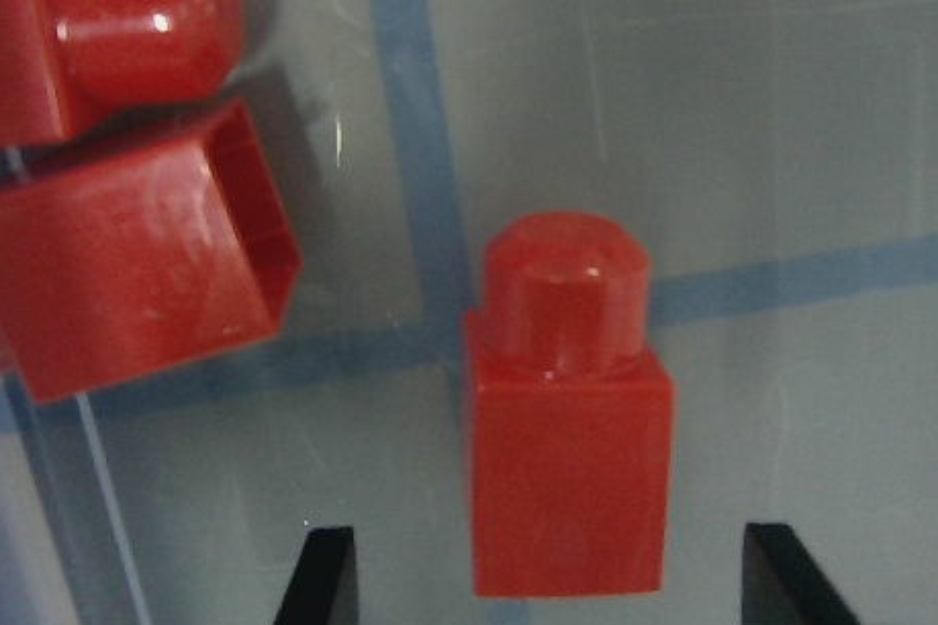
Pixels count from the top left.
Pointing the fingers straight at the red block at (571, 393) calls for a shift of 0.2cm right and 3.5cm up.
